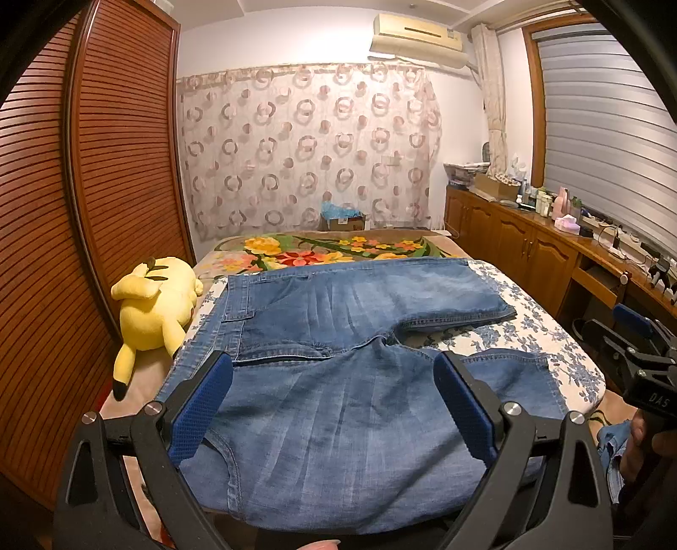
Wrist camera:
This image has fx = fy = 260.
Question: What's the straight distance from the spot at x=406, y=169 over to the spot at x=541, y=190? Give it in metres. Use a full sentence.
Answer: The straight-line distance between the spot at x=406, y=169 and the spot at x=541, y=190 is 1.15 m.

Question: distance the spot at x=328, y=132 and the spot at x=271, y=202
Give it in metres. Use a full sentence.
Answer: The distance from the spot at x=328, y=132 to the spot at x=271, y=202 is 0.75 m.

Question: how far between the spot at x=538, y=362 and the spot at x=359, y=364
Give it in metres. Use a full sentence.
Answer: Between the spot at x=538, y=362 and the spot at x=359, y=364, the distance is 0.26 m.

Question: Tell me the distance from the camera to the spot at x=328, y=132. Give it in metres. Use a full sentence.
Answer: The camera sees the spot at x=328, y=132 at a depth of 1.86 m.

